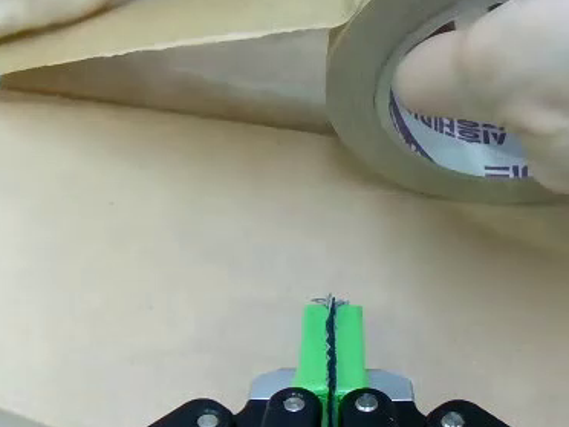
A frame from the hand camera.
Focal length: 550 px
- From the viewpoint of this shot, is point (55, 254) under 0.08 meters away? Return JSON.
- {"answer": false}
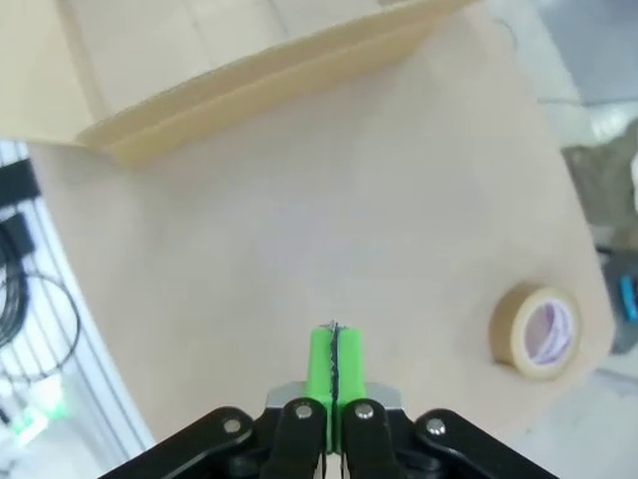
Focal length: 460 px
- From the viewpoint of this shot, is the box at (210, 14) under 0.2 meters away? Return JSON.
- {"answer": false}
